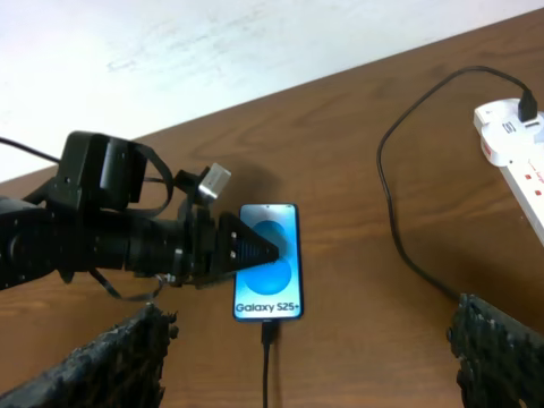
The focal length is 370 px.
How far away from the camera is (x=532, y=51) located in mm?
496

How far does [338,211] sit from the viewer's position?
46.9 cm

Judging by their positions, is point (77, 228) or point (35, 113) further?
point (35, 113)

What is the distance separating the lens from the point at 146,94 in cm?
67.6

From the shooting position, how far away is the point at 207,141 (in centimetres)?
68.1

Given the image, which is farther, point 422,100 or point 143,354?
point 422,100

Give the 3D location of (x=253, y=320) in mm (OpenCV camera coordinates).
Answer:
(-20, 128, 409)

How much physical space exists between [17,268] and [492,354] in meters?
0.309

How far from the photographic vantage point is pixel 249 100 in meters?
0.679

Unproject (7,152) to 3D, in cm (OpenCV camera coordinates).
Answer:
(-54.0, -10.6, 79.2)

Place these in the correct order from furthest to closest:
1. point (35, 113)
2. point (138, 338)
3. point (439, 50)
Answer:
point (35, 113) → point (439, 50) → point (138, 338)

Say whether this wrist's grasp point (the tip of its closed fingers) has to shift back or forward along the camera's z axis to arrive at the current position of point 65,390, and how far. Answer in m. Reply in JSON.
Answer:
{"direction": "back", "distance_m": 0.031}

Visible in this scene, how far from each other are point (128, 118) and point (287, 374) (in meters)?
0.560

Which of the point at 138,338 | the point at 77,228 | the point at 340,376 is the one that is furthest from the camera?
the point at 340,376

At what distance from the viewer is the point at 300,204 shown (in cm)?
50.1

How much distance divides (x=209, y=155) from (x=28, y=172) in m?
0.459

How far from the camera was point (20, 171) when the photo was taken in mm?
835

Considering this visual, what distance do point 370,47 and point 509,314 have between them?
1.499 ft

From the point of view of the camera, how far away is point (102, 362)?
73mm

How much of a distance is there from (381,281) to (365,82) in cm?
36.1

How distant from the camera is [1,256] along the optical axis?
27.2 centimetres

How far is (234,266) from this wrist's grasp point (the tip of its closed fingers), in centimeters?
29.1

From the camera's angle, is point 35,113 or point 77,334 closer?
point 77,334

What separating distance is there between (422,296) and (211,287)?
25.6cm

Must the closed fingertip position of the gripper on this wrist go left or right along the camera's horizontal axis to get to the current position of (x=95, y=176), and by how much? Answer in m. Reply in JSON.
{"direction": "left", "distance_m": 0.154}

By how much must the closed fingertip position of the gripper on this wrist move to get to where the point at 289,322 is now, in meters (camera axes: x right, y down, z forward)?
(0.013, 0.096, 0.310)

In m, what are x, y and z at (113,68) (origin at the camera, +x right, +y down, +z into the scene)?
(-0.265, -0.229, 0.639)
